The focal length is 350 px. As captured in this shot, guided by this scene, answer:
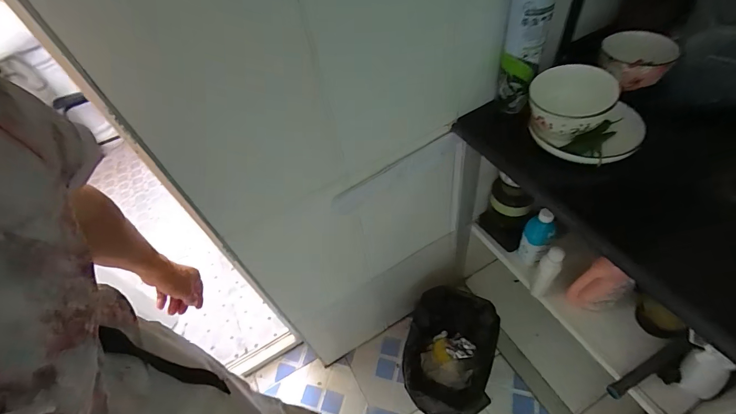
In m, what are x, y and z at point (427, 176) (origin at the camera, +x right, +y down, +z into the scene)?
(0.126, -0.064, 0.752)

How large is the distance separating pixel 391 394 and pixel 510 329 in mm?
443

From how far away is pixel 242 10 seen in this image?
37.8 centimetres

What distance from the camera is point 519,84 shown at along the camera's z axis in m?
0.65

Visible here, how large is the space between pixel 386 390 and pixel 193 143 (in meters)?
0.94

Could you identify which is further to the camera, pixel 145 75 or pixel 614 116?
pixel 614 116

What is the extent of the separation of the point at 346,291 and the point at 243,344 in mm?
613

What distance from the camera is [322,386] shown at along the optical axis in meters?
1.17

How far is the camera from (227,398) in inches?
20.43

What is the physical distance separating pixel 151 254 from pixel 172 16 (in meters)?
0.33

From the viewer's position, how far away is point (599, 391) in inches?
39.81

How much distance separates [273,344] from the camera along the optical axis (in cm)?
125.6

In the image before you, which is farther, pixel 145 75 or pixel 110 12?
pixel 145 75

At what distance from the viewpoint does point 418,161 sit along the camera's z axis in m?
0.72

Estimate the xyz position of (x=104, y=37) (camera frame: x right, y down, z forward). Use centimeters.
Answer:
(-34.2, -22.1, 46.0)

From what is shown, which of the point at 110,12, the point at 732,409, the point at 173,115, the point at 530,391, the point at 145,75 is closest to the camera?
the point at 110,12

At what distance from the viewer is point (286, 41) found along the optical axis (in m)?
0.42

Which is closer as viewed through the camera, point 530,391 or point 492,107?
point 492,107

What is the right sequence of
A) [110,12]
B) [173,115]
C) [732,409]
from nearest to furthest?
1. [110,12]
2. [173,115]
3. [732,409]

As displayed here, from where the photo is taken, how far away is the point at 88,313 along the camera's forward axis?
0.23 metres

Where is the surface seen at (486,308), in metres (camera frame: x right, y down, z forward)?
(0.350, 0.299, 1.044)

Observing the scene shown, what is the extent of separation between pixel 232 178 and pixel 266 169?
79mm

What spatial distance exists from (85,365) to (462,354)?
1030 millimetres
